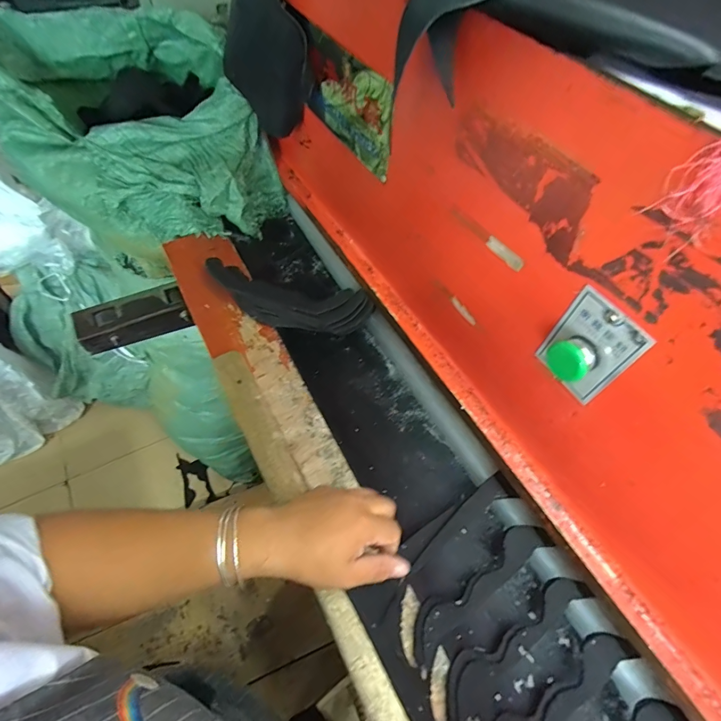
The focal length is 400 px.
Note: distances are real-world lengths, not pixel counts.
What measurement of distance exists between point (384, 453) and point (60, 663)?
372 millimetres

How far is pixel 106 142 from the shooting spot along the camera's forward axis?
638 millimetres

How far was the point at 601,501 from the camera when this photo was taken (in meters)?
0.369

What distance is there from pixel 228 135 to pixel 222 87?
0.067 meters

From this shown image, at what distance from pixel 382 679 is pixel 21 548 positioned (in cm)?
31.3

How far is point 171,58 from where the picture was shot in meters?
0.686

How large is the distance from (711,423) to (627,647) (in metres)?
0.282

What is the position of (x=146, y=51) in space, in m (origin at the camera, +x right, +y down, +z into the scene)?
(-0.369, -0.534, 0.682)

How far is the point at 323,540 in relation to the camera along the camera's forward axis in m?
0.334

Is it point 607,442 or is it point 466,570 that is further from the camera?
point 466,570

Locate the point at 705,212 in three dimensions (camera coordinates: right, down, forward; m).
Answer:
(0.172, -0.074, 0.198)

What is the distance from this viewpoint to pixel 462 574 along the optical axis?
18.01 inches

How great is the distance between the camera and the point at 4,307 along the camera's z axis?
120.7 centimetres

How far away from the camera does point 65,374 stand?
4.176 feet

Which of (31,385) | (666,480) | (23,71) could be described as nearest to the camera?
(666,480)

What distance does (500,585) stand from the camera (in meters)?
0.439

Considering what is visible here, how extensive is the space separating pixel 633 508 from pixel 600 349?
0.495 feet

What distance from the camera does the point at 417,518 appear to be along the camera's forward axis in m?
0.485

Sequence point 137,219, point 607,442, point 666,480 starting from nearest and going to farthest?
point 666,480 → point 607,442 → point 137,219

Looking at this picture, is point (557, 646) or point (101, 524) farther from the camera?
point (557, 646)

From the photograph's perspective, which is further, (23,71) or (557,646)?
(23,71)

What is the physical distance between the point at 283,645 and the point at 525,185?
1.284 metres

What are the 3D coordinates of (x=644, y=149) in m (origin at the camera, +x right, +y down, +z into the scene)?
(0.163, -0.122, 0.228)
